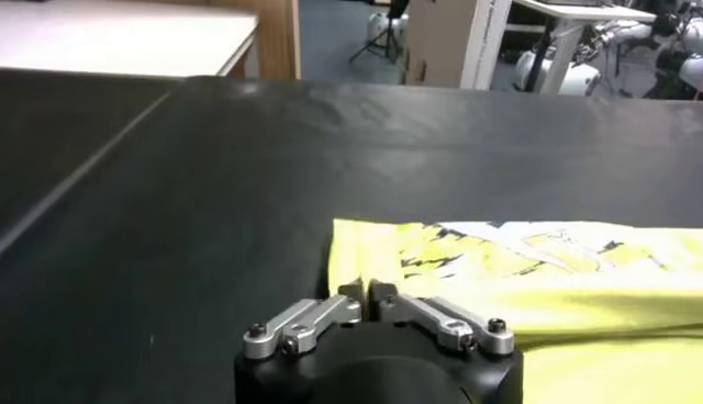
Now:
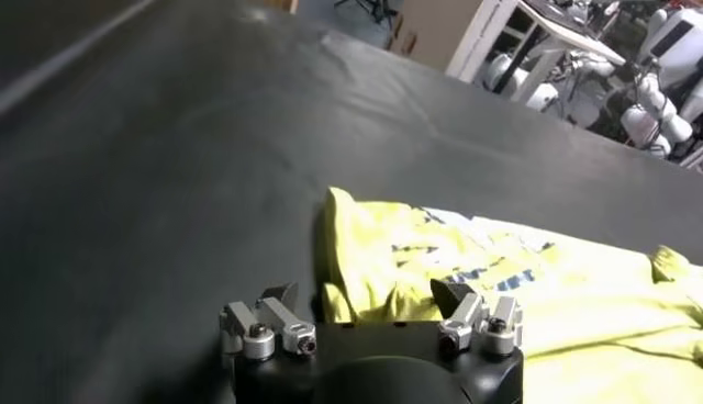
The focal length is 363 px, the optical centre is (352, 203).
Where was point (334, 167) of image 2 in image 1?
[324, 204]
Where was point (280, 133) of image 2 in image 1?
[270, 185]
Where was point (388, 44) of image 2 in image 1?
[402, 79]
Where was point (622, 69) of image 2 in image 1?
[657, 25]
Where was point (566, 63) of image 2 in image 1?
[594, 39]
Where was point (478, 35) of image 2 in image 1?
[481, 42]
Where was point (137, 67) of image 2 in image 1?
[144, 162]
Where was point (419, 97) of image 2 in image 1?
[411, 117]
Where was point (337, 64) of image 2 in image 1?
[326, 110]
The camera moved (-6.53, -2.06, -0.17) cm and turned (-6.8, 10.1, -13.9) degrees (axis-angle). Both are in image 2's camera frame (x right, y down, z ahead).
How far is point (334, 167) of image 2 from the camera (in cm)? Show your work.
In image 1: (324, 204)
Lens distortion: small
With the camera's turn undone = (324, 204) rotated by (6.8, -10.1, 13.9) degrees = (264, 145)
Shift in x = 264 − 334 = -70 px
Pixels from centre = 264 − 352 = -88 px
Depth = (focal length × move right − pixels from centre × move ahead) ÷ shift = (363 × (-6.53) − (-88) × (-0.17)) ÷ (-70) = (-2370.39 − 14.96) ÷ (-70) = -2385.35 ÷ (-70) = 34.1 cm
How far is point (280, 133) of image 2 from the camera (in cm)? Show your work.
In image 1: (270, 185)
Lens distortion: small
With the camera's turn undone = (270, 185) rotated by (6.8, -10.1, 13.9) degrees = (211, 110)
Shift in x = 211 − 280 = -69 px
Pixels from centre = 211 − 352 = -141 px
Depth = (focal length × move right − pixels from centre × move ahead) ÷ shift = (363 × (-6.53) − (-141) × (-0.17)) ÷ (-69) = (-2370.39 − 23.97) ÷ (-69) = -2394.36 ÷ (-69) = 34.7 cm
